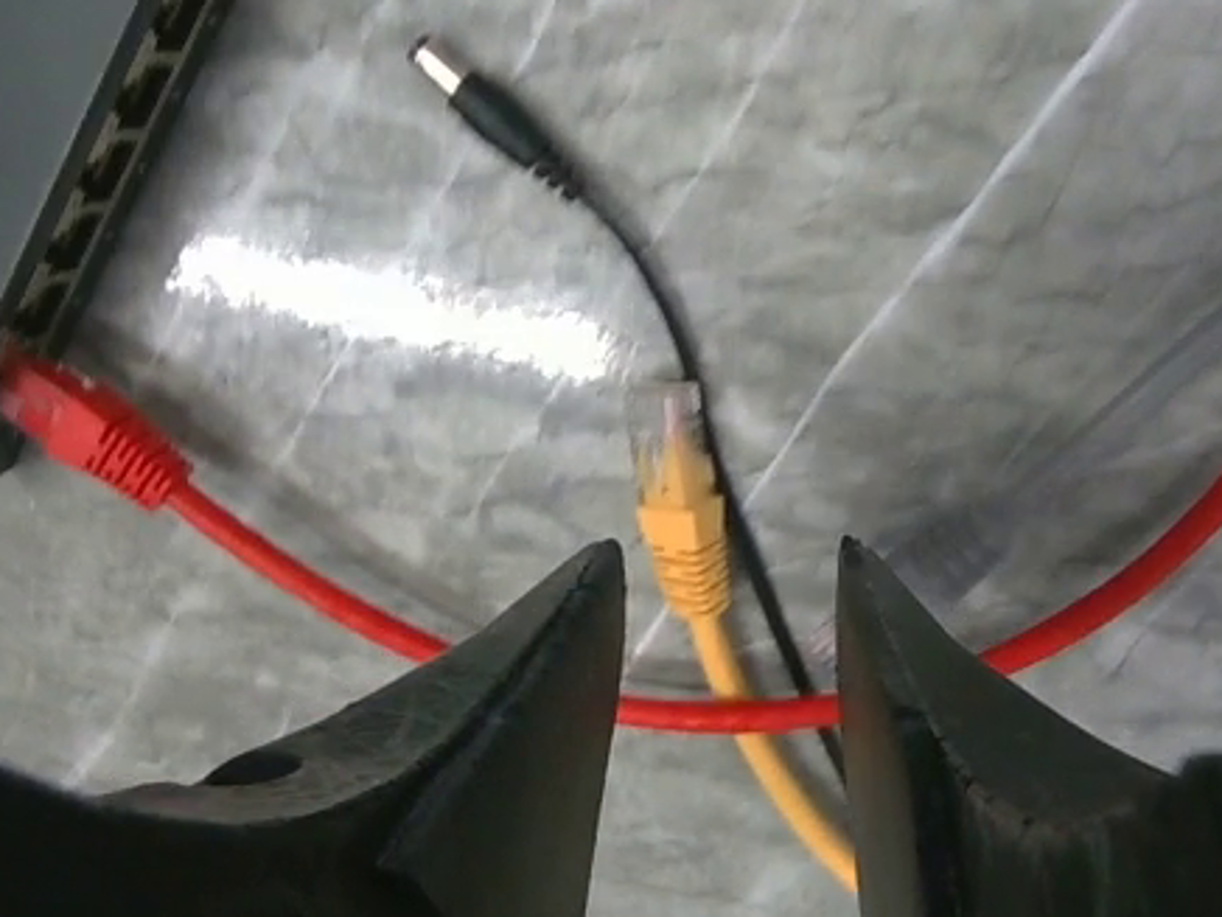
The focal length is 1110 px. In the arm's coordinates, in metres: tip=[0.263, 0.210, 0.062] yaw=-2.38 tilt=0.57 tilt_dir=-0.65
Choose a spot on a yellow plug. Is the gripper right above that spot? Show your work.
Yellow plug: at (676, 483)
Going straight down, the gripper lands at: (768, 450)
Error right in the image ~ -0.014 m
Error up in the image ~ -0.003 m
Image right, in the arm's axes = (cos(yaw), sin(yaw)) = (cos(-2.38), sin(-2.38)) = (-0.724, -0.690)
Image up, in the arm's axes = (-sin(yaw), cos(yaw)) = (0.690, -0.724)
Move = error right * image right + error up * image up = -0.014 * (-0.724, -0.690) + (-0.003) * (0.690, -0.724) = (0.008, 0.012) m
Goal = tip + move = (0.263, 0.210) + (0.008, 0.012) = (0.271, 0.222) m
Distance to move = sqrt(0.008**2 + 0.012**2) = 0.014 m
Lined up (within 0.02 m)? 0.014 < 0.02, so yes
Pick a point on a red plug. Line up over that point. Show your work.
Red plug: at (85, 427)
Going straight down, the gripper lands at: (768, 450)
Error right in the image ~ -0.118 m
Error up in the image ~ 0.007 m
Image right, in the arm's axes = (cos(yaw), sin(yaw)) = (cos(-2.38), sin(-2.38)) = (-0.724, -0.690)
Image up, in the arm's axes = (-sin(yaw), cos(yaw)) = (0.690, -0.724)
Move = error right * image right + error up * image up = -0.118 * (-0.724, -0.690) + 0.007 * (0.690, -0.724) = (0.090, 0.076) m
Goal = tip + move = (0.263, 0.210) + (0.090, 0.076) = (0.353, 0.286) m
Distance to move = sqrt(0.090**2 + 0.076**2) = 0.118 m
Lined up before moving (within 0.02 m)? 0.118 >= 0.02, so no
